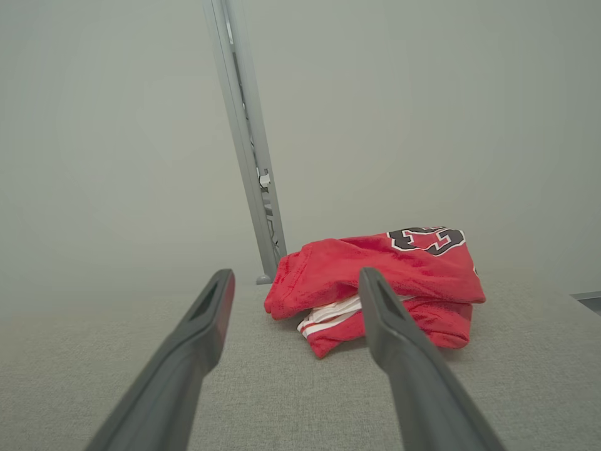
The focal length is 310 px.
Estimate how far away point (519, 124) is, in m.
0.649
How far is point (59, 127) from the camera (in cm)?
68.5
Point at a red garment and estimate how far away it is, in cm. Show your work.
Pixel: (419, 255)
Endpoints: (266, 300), (480, 284)
Apparent span = √((480 − 266)² + (300 − 284)²) = 215 px
Real span ≈ 21.7 cm
Distance = focal length × real span / apparent span = 310 × 21.7 / 215 = 31.3 cm
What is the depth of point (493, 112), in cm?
64.4
